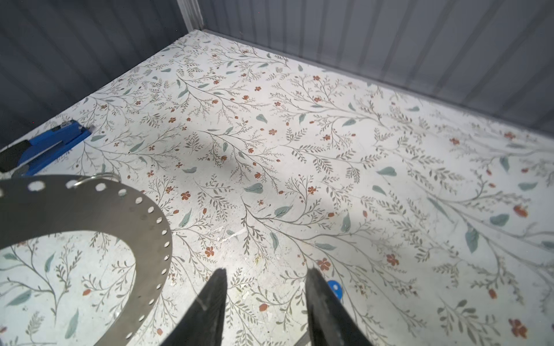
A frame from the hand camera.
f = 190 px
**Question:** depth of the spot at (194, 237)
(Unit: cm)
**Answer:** 29.8 cm

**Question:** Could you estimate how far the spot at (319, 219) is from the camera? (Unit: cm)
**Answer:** 29.6 cm

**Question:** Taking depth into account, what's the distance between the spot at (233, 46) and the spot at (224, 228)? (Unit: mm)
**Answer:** 529 mm

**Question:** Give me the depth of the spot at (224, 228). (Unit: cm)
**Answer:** 30.1 cm

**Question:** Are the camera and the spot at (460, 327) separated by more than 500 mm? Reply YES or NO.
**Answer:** NO

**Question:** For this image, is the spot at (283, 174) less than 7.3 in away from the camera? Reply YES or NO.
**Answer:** NO

